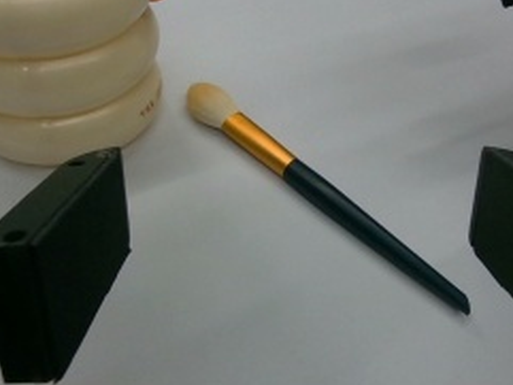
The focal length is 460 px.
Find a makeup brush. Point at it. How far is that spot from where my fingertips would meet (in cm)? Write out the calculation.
Where the fingertips would meet: pixel (302, 171), depth ~ 11.4 cm
Makeup brush: pixel (211, 105), depth ~ 26.1 cm
Forward = object depth - fingertip depth = 26.1 - 11.4 = 14.7 cm
Right of the fingertips ~ -3.9 cm
Down from the fingertips ~ -2.7 cm
Total distance = sqrt(forward**2 + right**2 + down**2) = sqrt(14.7**2 + (-3.9)**2 + (-2.7)**2) = 15.4 cm
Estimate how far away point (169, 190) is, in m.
0.23
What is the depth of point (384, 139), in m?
0.28
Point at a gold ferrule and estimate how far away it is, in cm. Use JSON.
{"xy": [239, 128], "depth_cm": 25.3}
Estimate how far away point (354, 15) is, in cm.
38.4
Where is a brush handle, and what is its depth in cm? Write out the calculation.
Location: (316, 188)
Edges: (288, 167), (469, 309)
Apparent size = sqrt((469 - 288)**2 + (309 - 167)**2) = 230 px
Physical size ~ 10.3 cm
Distance from the camera = focal length * physical size / apparent size = 460 * 10.3 / 230 = 20.6 cm
